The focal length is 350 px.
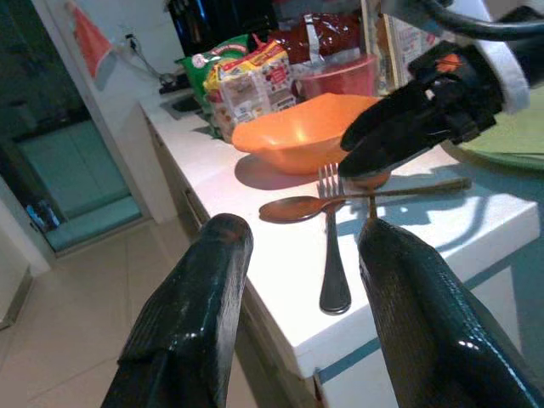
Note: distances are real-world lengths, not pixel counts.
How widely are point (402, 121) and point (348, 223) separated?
11.6cm

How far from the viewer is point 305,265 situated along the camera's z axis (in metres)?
0.276

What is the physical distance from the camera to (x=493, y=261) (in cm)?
27.1

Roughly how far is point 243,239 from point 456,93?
0.169m

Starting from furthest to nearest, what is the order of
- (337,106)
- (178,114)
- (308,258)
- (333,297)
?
(178,114), (337,106), (308,258), (333,297)

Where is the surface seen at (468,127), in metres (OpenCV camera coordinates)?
(0.110, -0.044, 0.196)

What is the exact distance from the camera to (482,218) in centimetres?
26.9

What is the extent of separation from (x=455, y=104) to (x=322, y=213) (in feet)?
0.534

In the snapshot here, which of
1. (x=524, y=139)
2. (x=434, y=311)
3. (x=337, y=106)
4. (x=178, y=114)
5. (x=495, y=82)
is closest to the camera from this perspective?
(x=434, y=311)

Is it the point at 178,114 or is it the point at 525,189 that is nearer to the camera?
the point at 525,189

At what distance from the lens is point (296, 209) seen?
1.133 feet

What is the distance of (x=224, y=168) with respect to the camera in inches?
20.37

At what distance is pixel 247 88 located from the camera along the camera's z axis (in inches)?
22.37

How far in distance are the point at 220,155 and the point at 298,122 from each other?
0.153 m

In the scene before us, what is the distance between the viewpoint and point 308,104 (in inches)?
19.97

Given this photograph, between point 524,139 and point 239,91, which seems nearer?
point 524,139

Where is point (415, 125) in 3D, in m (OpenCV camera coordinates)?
(0.084, -0.048, 0.206)

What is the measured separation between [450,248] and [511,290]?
13.2cm

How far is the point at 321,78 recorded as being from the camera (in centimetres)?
53.1

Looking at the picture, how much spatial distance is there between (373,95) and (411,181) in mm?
274

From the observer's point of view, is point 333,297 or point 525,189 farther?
point 525,189

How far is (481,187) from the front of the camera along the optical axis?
303 millimetres

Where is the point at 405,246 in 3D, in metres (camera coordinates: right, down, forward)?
(0.030, 0.010, 0.078)
